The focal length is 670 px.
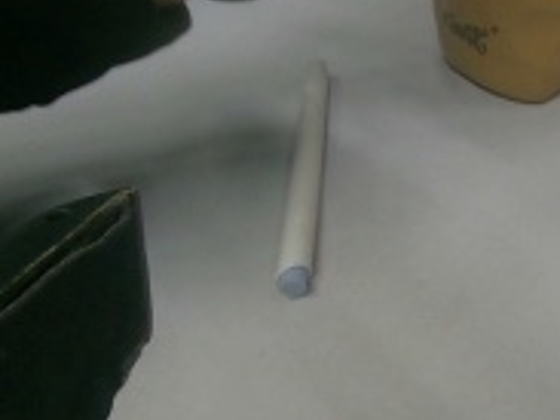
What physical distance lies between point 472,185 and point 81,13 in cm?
15.6

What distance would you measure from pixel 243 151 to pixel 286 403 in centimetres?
13.9

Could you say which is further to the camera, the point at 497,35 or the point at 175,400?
the point at 497,35

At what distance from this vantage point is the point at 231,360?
0.238 metres

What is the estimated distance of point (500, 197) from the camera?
252mm

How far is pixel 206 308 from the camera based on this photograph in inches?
10.20

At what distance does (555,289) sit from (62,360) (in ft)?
0.593

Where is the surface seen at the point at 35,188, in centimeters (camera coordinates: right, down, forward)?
(-11.7, -1.1, 35.2)

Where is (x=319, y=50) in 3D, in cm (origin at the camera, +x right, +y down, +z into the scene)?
(2.3, -8.9, 37.2)

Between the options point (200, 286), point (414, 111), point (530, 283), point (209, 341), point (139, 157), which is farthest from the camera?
point (139, 157)

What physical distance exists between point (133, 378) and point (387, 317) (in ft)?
0.297

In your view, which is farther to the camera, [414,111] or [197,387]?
[414,111]

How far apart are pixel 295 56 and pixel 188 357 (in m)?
0.193

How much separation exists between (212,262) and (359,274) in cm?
6.2

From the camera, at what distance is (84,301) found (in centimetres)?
7.8

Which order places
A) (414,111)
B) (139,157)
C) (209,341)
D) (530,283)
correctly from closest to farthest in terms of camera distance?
(530,283), (209,341), (414,111), (139,157)

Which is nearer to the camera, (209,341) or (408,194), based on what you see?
(209,341)

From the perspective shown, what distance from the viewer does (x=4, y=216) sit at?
34.3 centimetres

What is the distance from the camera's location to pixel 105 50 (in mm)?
249

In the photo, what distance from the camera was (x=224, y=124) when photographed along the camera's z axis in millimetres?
345

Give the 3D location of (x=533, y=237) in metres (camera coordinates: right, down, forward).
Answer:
(0.093, 0.010, 0.233)

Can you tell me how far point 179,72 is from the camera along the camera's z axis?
39.9cm

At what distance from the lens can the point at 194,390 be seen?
0.769ft
